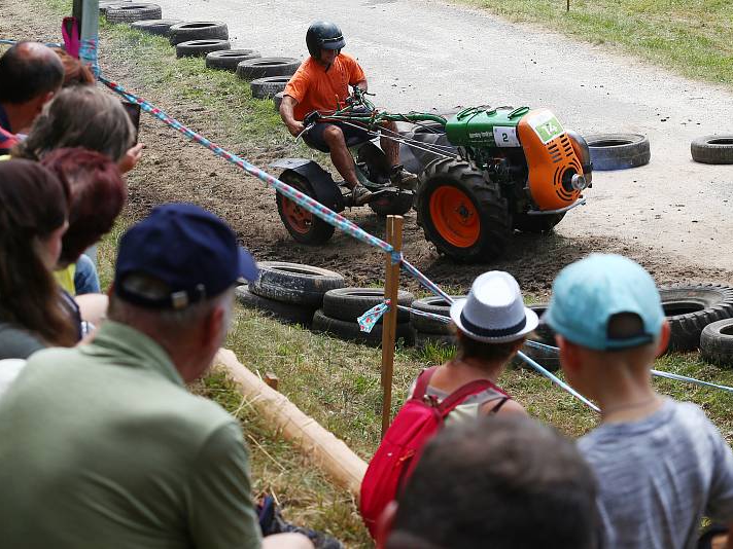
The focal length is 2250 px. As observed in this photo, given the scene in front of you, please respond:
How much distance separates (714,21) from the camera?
1496 inches

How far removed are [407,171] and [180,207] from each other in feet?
53.8

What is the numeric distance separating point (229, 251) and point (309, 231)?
607 inches

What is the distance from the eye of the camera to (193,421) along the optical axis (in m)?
4.56

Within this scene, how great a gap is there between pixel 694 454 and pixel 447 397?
7.12ft

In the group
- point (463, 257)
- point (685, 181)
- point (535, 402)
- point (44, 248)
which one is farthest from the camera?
point (685, 181)

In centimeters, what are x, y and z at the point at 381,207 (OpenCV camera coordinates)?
(14, -62, 2069)

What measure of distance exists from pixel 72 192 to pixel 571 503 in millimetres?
4184

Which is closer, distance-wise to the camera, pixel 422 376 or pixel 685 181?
pixel 422 376

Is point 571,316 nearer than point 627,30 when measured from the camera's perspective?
Yes

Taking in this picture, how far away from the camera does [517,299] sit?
7.17m

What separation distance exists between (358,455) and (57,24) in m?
29.3

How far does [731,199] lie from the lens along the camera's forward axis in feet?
70.3

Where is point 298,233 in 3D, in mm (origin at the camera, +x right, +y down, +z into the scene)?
(-625, -371, 20565)

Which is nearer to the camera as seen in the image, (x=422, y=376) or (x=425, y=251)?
(x=422, y=376)

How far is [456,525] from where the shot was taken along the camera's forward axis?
3.18 metres

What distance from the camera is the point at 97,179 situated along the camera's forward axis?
7.28 metres

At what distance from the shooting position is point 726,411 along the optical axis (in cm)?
1303

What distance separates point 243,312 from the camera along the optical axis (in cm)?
1603

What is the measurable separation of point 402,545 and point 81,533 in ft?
5.08

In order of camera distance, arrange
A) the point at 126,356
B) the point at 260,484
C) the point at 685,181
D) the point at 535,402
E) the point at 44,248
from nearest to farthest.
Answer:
the point at 126,356 → the point at 44,248 → the point at 260,484 → the point at 535,402 → the point at 685,181

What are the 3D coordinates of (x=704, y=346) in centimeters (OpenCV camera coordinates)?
(217, 46, 1441)

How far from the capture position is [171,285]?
4724mm
